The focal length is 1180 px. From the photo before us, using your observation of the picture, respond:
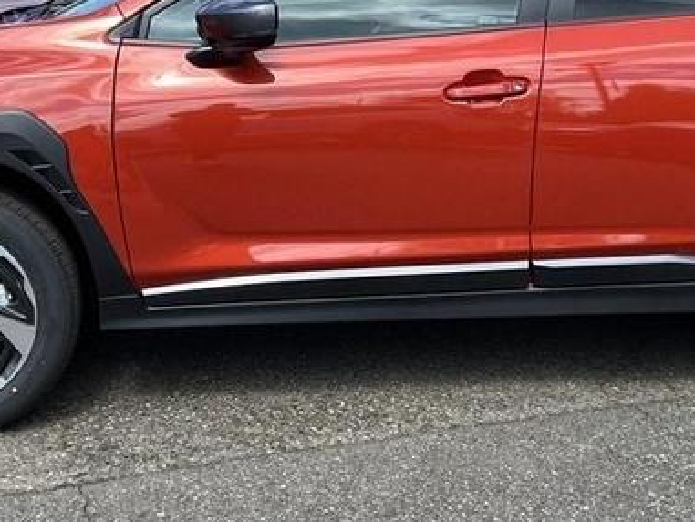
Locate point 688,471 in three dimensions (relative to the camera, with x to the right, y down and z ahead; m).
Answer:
(0.95, 0.58, 3.33)

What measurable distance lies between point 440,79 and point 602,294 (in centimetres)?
86

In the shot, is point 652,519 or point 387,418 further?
point 387,418

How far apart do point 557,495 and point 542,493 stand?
4cm

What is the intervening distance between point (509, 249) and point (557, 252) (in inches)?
5.8

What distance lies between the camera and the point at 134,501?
3178mm

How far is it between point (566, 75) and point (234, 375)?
149 centimetres

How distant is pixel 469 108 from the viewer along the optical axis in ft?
11.1

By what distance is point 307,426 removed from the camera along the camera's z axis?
362 centimetres

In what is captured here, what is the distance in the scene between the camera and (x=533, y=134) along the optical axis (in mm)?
3415

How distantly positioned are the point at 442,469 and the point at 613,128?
3.61ft

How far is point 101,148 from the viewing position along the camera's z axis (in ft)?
10.8

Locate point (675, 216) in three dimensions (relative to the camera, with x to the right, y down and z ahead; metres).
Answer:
(0.99, -0.14, 3.55)

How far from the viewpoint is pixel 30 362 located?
11.3ft

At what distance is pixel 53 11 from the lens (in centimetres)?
370

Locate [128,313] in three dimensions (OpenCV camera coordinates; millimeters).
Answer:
(-641, 148, 3498)

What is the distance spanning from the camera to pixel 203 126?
3318 mm

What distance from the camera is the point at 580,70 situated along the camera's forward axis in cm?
341

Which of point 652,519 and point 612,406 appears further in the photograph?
point 612,406

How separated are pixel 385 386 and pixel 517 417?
47cm
